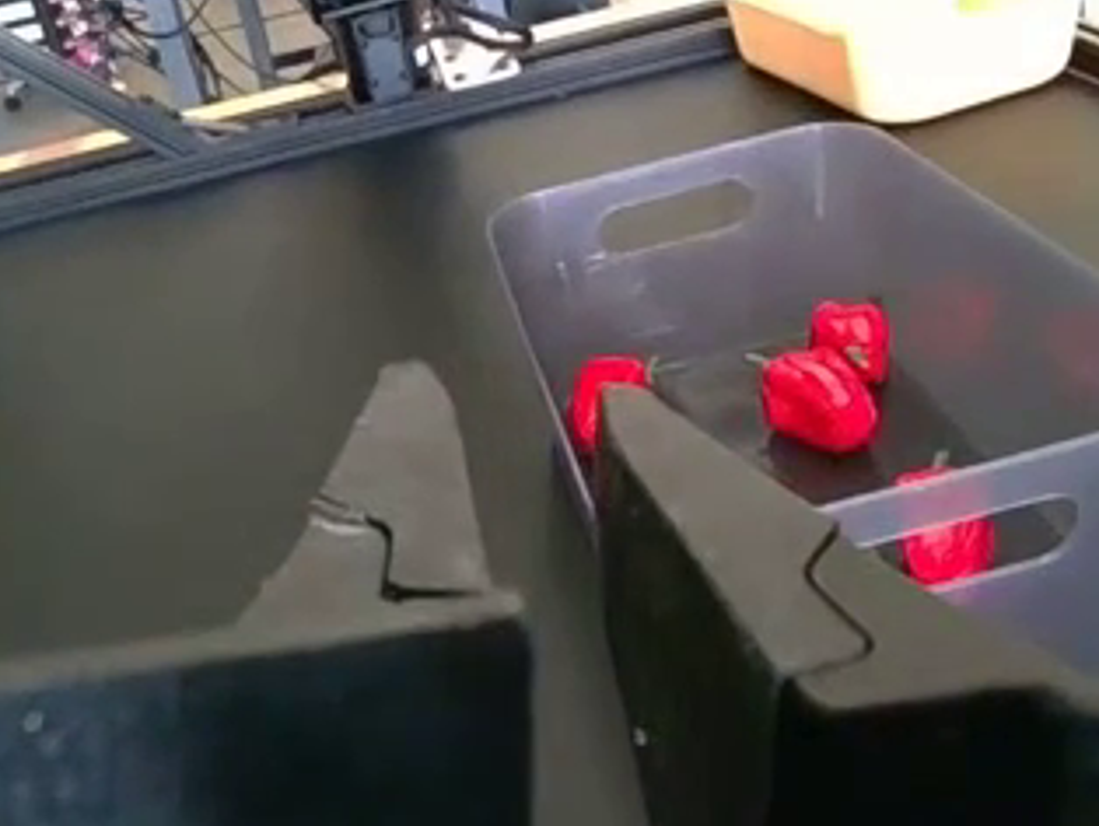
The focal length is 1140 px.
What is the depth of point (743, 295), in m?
0.430
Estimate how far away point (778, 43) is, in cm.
64.4
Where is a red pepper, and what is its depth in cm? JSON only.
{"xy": [824, 411], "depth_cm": 35.4}
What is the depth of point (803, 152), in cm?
41.4
